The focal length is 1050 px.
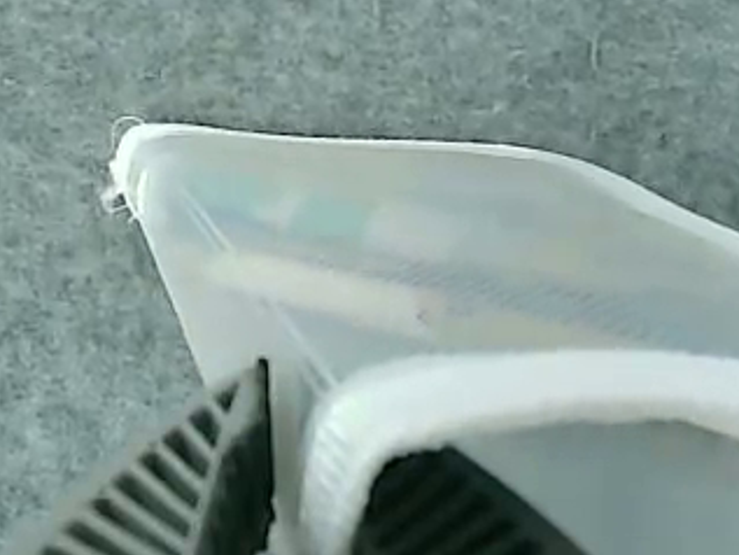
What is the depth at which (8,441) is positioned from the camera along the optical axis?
0.293 m

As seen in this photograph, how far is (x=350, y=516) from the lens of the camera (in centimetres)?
10.9

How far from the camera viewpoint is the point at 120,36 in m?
0.336

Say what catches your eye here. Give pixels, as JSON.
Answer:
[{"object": "pouch", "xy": [530, 264]}]

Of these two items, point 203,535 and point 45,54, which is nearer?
point 203,535

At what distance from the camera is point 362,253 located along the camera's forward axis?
0.253 metres

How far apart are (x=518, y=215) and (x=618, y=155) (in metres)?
0.068

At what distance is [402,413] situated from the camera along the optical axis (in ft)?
0.365

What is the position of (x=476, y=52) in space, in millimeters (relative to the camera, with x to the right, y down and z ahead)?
(36, -75, 349)

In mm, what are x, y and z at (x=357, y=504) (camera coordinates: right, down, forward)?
(-1, 24, 110)

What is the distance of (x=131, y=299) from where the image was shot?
1.014ft

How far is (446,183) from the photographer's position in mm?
299

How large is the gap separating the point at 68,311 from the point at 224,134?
0.225 ft

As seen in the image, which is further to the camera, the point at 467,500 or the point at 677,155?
the point at 677,155

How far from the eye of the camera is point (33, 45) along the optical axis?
1.088 feet

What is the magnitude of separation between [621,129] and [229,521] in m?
0.267

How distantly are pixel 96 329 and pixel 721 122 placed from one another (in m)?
0.214
